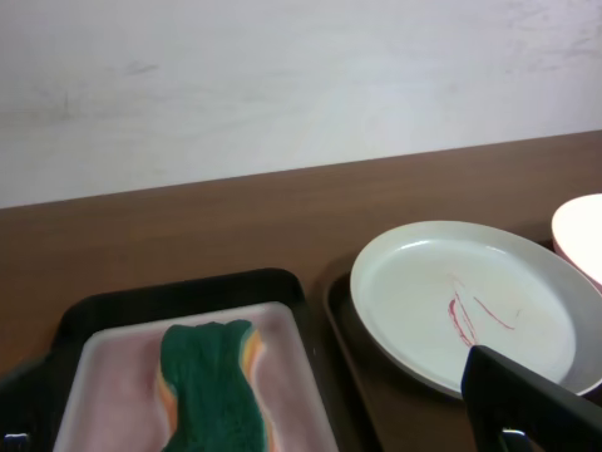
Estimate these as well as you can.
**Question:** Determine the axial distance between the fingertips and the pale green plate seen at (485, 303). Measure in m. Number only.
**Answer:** 0.201

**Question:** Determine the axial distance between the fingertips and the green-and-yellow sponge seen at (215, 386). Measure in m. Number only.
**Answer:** 0.116

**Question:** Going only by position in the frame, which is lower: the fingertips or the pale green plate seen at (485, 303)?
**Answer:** the fingertips

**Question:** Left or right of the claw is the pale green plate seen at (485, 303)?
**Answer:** right

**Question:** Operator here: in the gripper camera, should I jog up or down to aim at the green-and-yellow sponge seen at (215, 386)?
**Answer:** down

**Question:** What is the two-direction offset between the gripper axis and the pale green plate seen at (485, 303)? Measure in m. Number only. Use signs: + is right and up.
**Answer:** 0.181, -0.130

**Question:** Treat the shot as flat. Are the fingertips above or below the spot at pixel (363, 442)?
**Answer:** above

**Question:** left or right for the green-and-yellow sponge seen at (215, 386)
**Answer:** left

